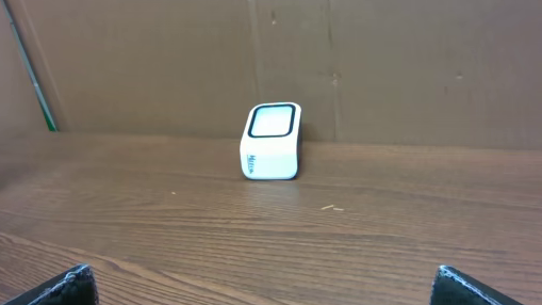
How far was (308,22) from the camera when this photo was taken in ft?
1.912

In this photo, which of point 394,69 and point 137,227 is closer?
point 137,227

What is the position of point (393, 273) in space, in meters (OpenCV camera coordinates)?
(0.119, 0.118, 0.337)

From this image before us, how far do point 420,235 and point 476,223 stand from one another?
6.8 cm

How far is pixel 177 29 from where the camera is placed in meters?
0.695

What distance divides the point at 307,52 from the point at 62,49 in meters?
0.662

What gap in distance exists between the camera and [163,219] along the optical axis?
47.7 centimetres

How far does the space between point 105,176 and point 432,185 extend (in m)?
0.550

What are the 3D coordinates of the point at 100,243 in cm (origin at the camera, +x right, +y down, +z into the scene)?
(-22.2, 11.9, 44.1)

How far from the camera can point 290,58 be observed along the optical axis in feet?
2.037

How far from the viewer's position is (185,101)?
764 millimetres

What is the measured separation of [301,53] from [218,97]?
205mm

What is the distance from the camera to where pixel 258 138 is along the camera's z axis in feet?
1.765

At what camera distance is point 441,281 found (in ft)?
0.296

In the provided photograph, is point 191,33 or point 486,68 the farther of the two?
point 191,33

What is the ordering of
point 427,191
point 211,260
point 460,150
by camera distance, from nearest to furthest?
point 211,260
point 427,191
point 460,150

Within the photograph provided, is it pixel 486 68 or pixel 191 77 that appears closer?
pixel 486 68

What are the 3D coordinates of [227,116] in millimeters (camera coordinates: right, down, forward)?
(-93, -76, 733)

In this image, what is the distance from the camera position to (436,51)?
0.527 metres

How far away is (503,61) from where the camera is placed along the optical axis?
498 mm

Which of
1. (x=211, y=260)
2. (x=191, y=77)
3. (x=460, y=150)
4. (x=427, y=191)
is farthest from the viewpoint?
(x=191, y=77)

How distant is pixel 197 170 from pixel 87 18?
0.485 meters

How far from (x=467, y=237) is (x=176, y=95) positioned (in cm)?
61.8
